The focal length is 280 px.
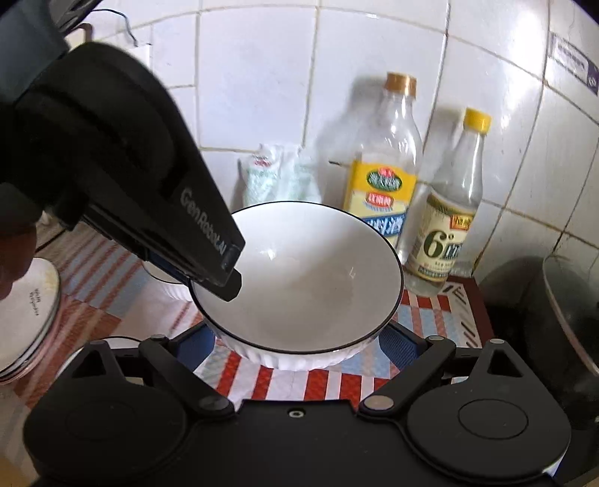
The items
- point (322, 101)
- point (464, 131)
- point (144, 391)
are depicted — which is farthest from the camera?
point (322, 101)

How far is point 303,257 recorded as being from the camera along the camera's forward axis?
171mm

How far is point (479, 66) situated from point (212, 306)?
1.225 ft

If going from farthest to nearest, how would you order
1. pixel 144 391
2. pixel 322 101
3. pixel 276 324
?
pixel 322 101 > pixel 276 324 > pixel 144 391

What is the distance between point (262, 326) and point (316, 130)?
26.8cm

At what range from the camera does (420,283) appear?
13.61 inches

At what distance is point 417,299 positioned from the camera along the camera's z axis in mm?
352

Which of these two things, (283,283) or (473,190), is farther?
(473,190)

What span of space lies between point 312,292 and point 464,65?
318 millimetres

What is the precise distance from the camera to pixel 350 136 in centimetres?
31.6

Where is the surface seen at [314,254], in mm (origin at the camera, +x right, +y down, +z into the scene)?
(12, -3, 170)

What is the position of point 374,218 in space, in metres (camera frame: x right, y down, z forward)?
(0.089, -0.046, 0.301)

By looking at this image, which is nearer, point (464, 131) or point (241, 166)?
point (464, 131)

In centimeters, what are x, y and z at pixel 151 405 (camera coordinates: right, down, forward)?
(-3.2, 3.3, 5.1)

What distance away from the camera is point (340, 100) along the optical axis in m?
0.290

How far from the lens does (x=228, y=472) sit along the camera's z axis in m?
0.038

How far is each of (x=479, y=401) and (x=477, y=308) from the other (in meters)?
0.368

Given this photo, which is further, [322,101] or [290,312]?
[322,101]

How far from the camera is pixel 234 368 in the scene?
254 mm

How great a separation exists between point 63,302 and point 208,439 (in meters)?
0.378

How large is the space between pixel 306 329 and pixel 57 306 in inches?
11.34

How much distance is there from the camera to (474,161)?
0.249m

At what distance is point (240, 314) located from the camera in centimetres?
14.2
